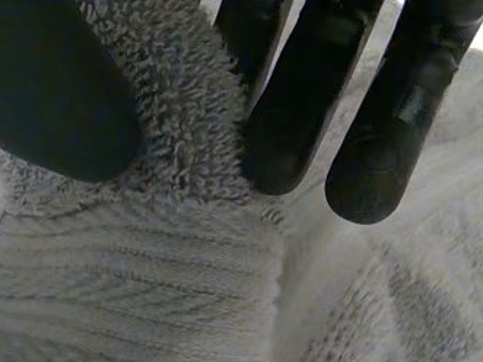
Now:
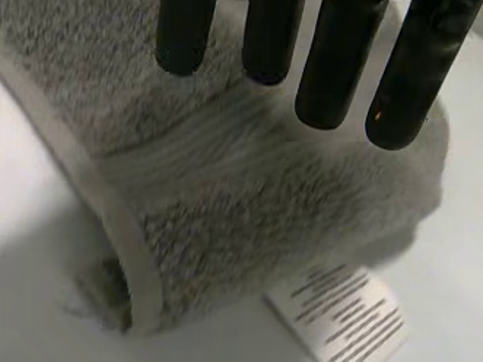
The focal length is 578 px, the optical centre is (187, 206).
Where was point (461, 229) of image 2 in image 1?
out of view
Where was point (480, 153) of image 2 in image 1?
out of view
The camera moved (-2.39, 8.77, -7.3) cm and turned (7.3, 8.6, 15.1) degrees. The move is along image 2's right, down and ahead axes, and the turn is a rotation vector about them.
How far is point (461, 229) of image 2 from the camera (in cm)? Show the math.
Same point in image 1: out of view, so can't triangulate
Depth by eye ≈ 42.3 cm
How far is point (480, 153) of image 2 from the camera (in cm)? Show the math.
Same point in image 1: out of view, so can't triangulate
Depth by eye ≈ 49.9 cm
